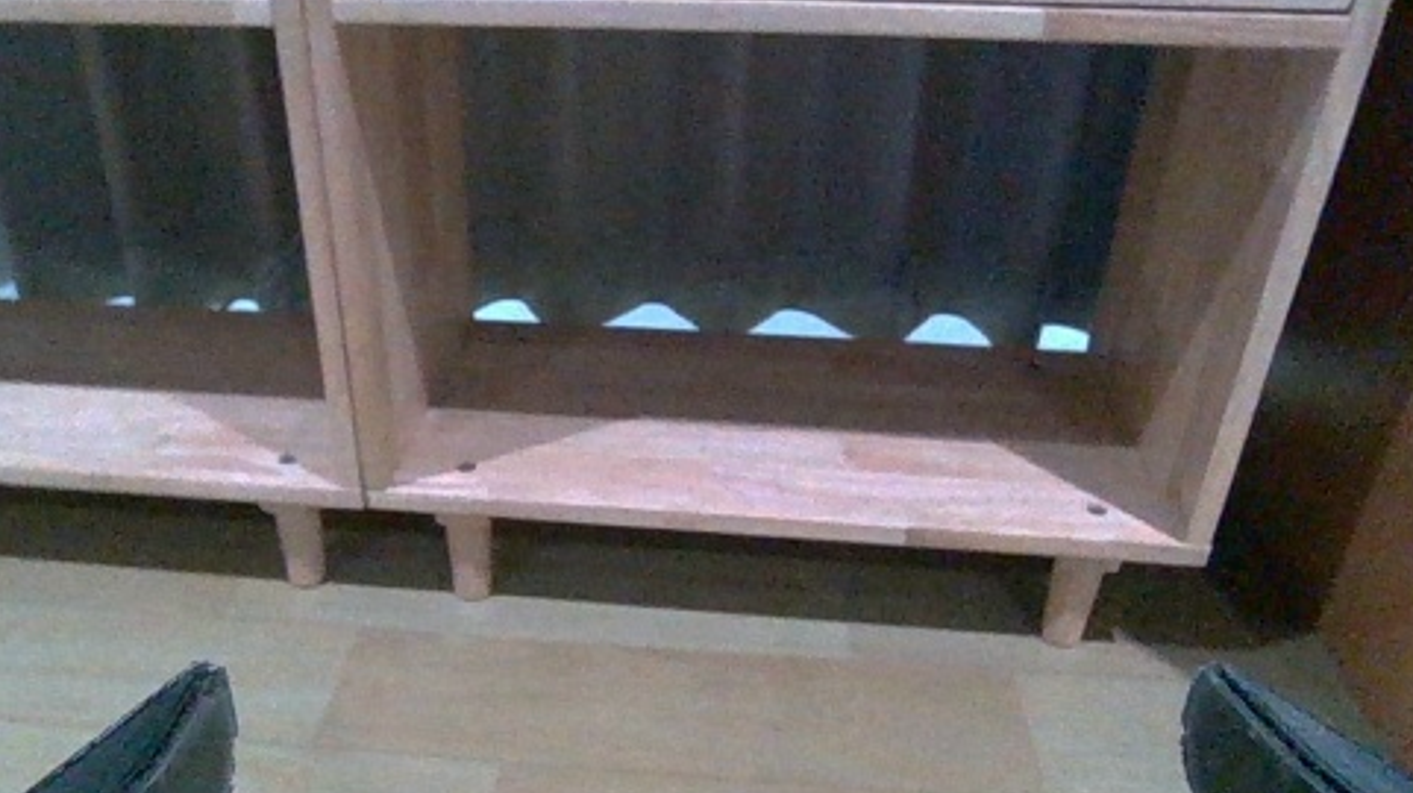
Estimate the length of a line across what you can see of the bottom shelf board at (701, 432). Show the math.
Real span ≈ 57.0 cm
Edges: (424, 414), (1142, 462)
Span in the image = √((1142 - 424)² + (462 - 414)²) = 720 px
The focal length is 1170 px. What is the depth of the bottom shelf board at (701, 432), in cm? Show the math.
Depth = focal length · real span / span in the image = 1170 · 57.0 / 720 = 92.6 cm
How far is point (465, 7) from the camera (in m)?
0.689
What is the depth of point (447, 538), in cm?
94.1
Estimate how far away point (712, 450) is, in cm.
92.8
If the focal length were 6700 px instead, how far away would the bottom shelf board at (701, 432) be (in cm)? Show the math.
Depth = focal length · real span / span in the image = 6700 · 57.0 / 720 = 530.4 cm
